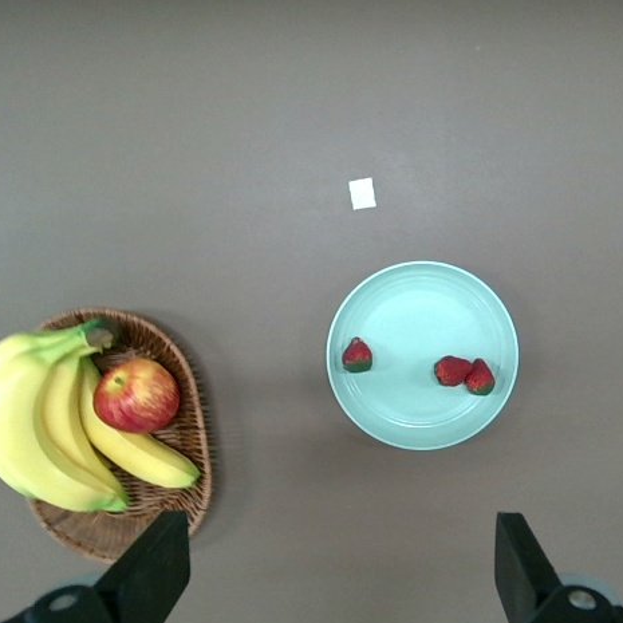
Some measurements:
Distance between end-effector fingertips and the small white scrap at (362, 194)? 16.7 inches.
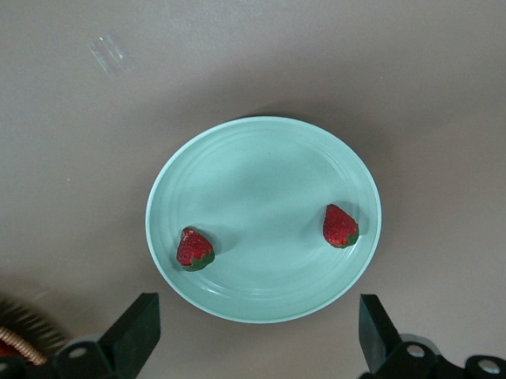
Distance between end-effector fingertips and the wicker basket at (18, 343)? 10.5 inches.
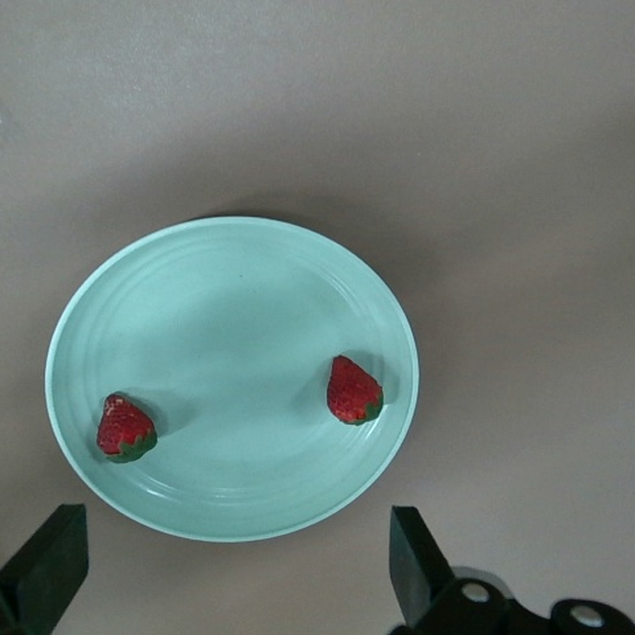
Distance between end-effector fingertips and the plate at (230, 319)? 5.2 inches.
